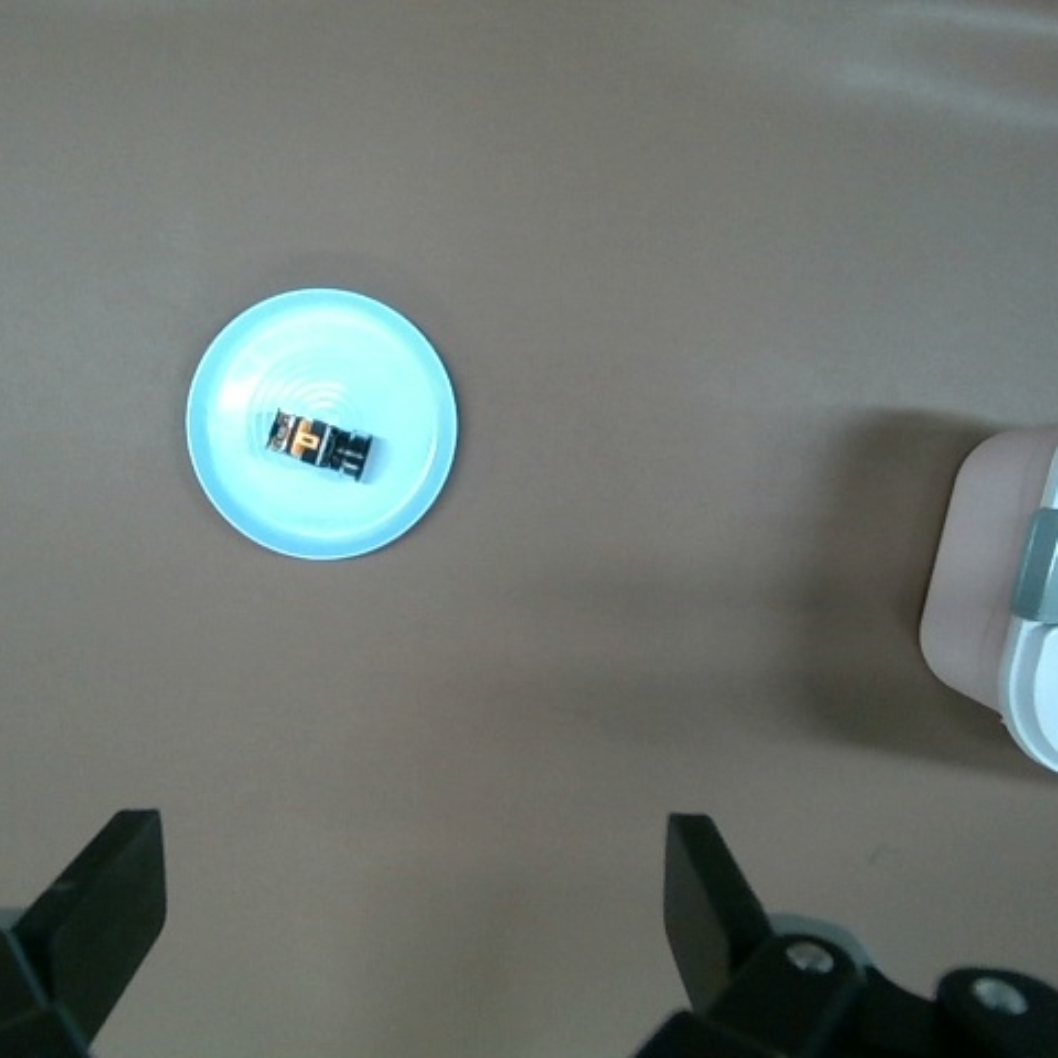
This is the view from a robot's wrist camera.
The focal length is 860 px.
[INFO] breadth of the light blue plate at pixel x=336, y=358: 19 cm
